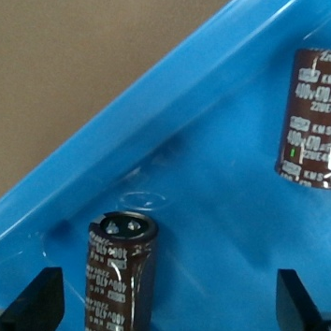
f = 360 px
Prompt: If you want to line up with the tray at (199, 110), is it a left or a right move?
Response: right

